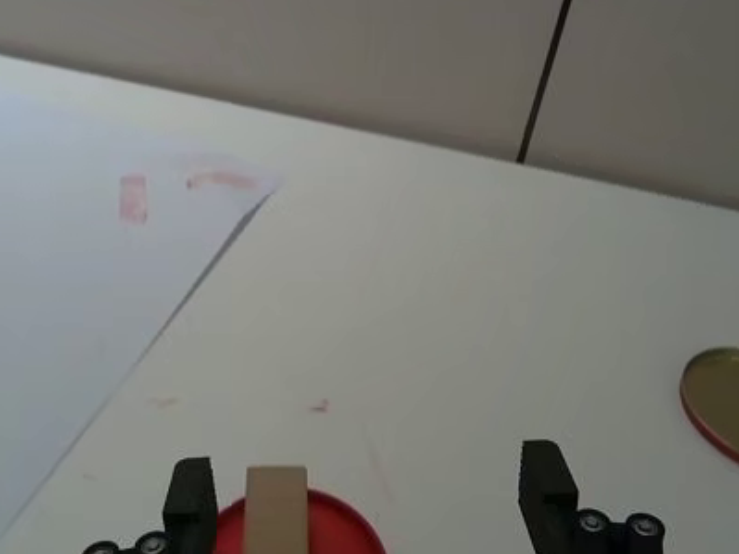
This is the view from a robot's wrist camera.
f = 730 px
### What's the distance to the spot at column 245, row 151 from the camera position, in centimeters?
42.6 centimeters

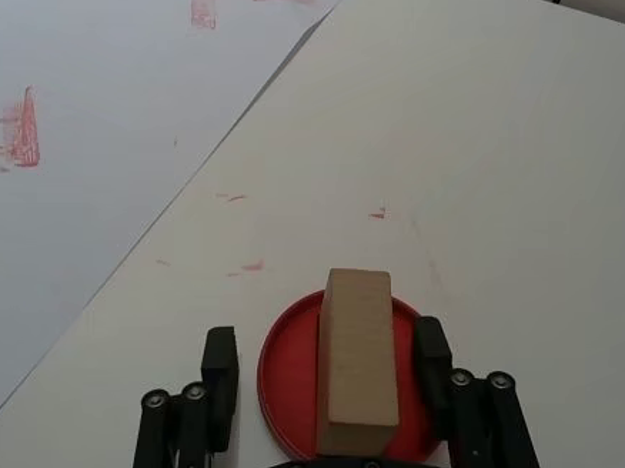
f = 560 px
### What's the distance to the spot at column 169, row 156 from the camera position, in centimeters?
24.8 centimeters

